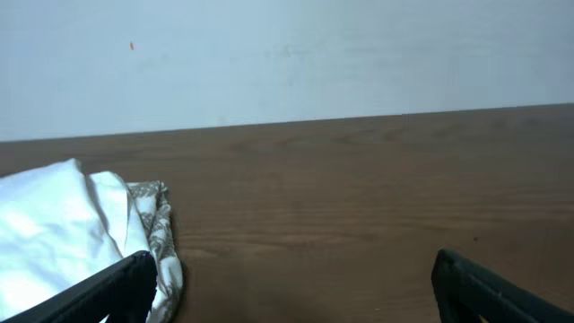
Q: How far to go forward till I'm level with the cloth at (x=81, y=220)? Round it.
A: Around 0.13 metres.
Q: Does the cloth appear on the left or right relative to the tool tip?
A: Left.
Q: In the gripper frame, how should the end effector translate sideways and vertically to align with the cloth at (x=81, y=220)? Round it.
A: Left: 0.18 metres, down: 0.09 metres.
